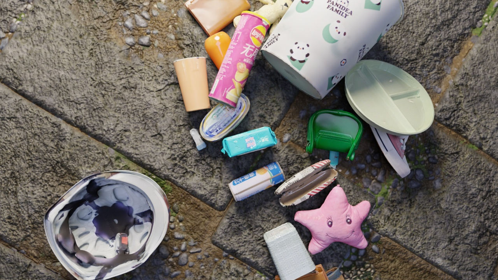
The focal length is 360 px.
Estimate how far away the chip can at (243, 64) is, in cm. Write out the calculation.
Edge pixels: (257, 14), (222, 102)
Actual size across the line of sight ≈ 21.9 cm
Apparent size = sqrt((257 - 222)^2 + (102 - 14)^2) = 95 px
Depth = focal length * actual size / apparent size = 360 * 21.9 / 95 = 83.0 cm
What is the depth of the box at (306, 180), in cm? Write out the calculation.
Edge pixels: (279, 202), (336, 170)
Actual size across the line of sight ≈ 16.2 cm
Apparent size = sqrt((336 - 279)^2 + (202 - 170)^2) = 65 px
Depth = focal length * actual size / apparent size = 360 * 16.2 / 65 = 89.7 cm
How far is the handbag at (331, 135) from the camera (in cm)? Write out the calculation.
Edge pixels: (307, 134), (362, 134)
Actual size across the line of sight ≈ 13.6 cm
Apparent size = 362 - 307 = 55 px
Depth = focal length * actual size / apparent size = 360 * 13.6 / 55 = 89.0 cm
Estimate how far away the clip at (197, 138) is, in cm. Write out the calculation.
Edge pixels: (192, 128), (202, 149)
Actual size across the line of sight ≈ 5.8 cm
Apparent size = sqrt((202 - 192)^2 + (149 - 128)^2) = 23 px
Depth = focal length * actual size / apparent size = 360 * 5.8 / 23 = 90.8 cm
